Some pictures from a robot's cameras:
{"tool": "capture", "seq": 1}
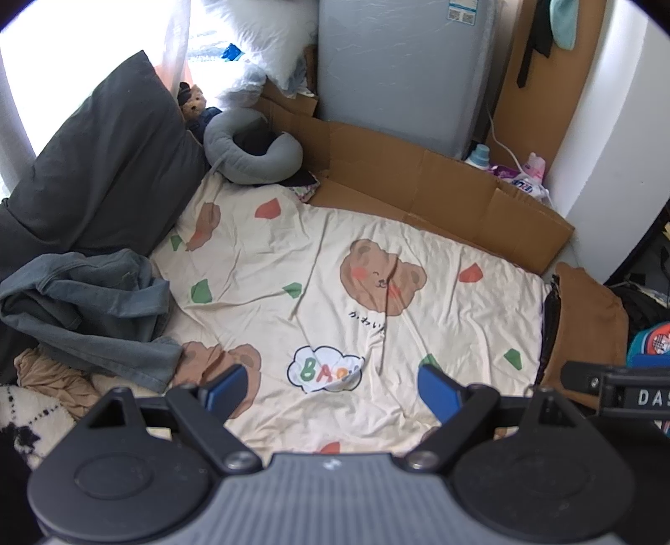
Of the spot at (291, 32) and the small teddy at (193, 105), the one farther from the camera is the small teddy at (193, 105).
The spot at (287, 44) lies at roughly 62.4 cm from the camera.
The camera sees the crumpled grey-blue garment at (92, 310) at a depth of 49.0 cm.
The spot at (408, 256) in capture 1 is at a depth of 76.8 cm.
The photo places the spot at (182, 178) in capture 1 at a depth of 72.2 cm.
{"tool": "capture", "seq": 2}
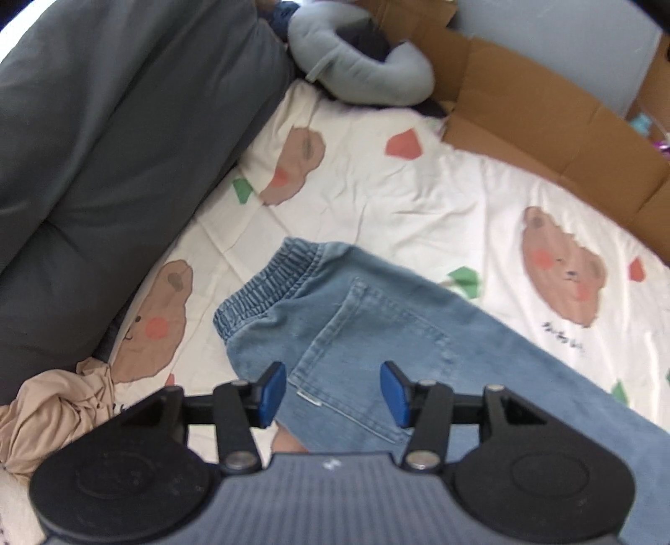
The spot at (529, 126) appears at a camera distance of 46.0 cm.
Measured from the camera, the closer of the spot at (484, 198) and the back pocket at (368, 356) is the back pocket at (368, 356).
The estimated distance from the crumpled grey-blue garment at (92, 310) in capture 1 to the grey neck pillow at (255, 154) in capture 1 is 58.5 cm.
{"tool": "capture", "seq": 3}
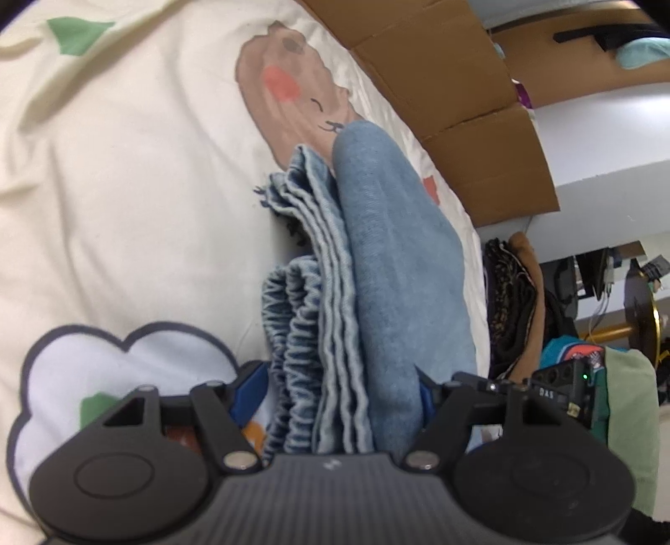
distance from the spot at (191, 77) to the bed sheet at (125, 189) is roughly 8.6 cm
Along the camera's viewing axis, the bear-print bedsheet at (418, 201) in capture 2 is 42.8 cm out.
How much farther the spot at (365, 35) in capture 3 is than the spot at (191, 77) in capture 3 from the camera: 19.2 cm.
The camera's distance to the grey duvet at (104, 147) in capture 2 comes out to 25.5 cm.
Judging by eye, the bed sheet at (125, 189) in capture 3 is 11.0 cm from the camera.
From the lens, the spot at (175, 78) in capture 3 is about 12.9 cm away.
